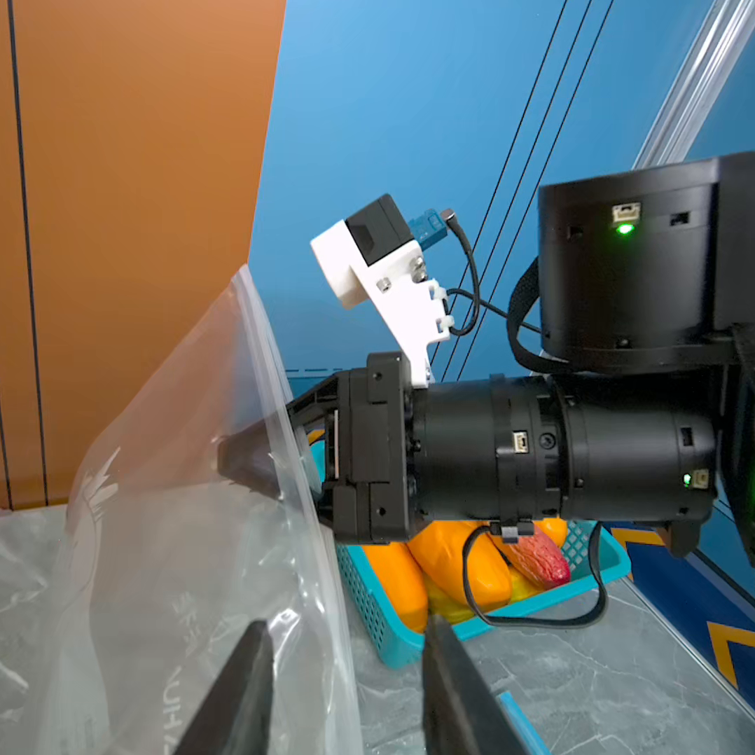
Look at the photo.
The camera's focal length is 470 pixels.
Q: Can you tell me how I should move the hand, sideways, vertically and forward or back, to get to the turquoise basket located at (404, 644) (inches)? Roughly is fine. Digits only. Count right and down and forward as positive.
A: [+2, +12, +8]
